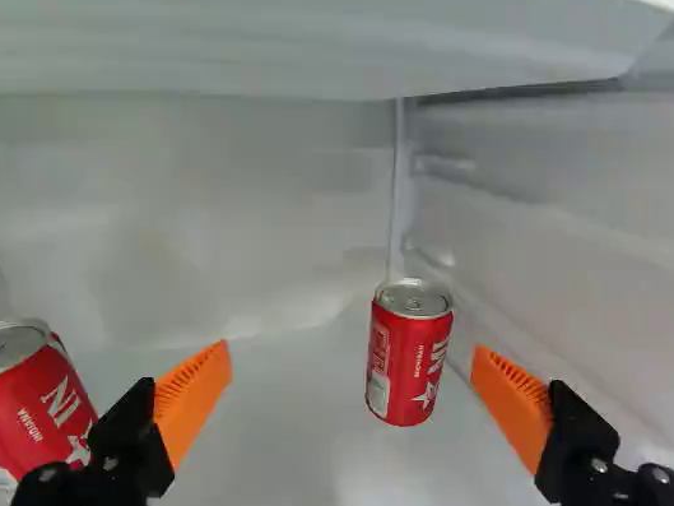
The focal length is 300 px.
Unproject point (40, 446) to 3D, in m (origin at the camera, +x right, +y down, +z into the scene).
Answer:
(-0.154, 0.100, 0.153)

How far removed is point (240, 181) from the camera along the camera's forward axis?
0.304m

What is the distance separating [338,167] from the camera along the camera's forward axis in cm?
32.3

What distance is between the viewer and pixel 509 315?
21.2cm

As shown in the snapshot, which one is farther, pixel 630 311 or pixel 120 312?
pixel 120 312

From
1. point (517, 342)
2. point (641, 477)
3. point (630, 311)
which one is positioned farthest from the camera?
point (517, 342)

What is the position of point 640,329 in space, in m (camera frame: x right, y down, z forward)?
(0.146, 0.036, 0.132)

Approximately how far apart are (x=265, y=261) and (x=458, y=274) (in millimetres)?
196

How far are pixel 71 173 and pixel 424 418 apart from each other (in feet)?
1.150

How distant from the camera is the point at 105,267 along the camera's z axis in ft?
0.968

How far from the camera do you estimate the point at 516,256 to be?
0.666 feet

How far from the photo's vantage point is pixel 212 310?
0.331 m

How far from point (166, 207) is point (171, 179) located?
0.086 ft

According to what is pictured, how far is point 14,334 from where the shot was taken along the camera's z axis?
165 millimetres

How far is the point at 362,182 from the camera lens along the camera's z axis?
33.4 cm

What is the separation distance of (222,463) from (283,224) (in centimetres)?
21.7

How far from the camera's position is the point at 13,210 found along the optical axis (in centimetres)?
26.5

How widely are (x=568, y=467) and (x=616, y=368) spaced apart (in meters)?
0.083

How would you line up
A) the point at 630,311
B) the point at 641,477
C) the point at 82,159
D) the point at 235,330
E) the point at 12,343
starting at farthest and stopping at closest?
1. the point at 235,330
2. the point at 82,159
3. the point at 12,343
4. the point at 630,311
5. the point at 641,477

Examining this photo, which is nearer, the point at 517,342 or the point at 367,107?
the point at 517,342

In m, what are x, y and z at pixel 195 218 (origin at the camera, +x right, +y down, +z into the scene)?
(-0.135, -0.031, 0.303)

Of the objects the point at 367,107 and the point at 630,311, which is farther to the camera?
the point at 367,107

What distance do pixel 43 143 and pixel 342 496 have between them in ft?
1.156
